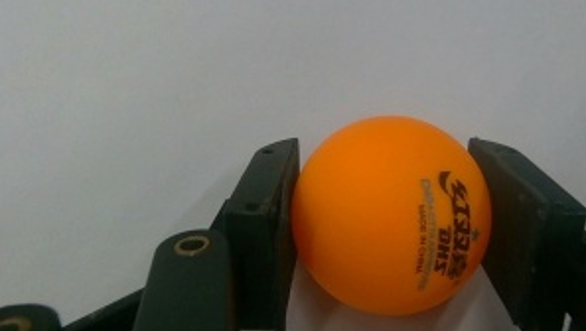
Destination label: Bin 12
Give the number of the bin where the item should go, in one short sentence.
The item should go in bin 12.
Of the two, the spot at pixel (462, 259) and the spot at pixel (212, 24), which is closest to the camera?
spot at pixel (462, 259)
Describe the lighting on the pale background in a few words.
Soft and slightly dim
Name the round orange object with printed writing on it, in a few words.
A table tennis ball
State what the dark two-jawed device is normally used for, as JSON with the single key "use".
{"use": "gripping and holding objects"}
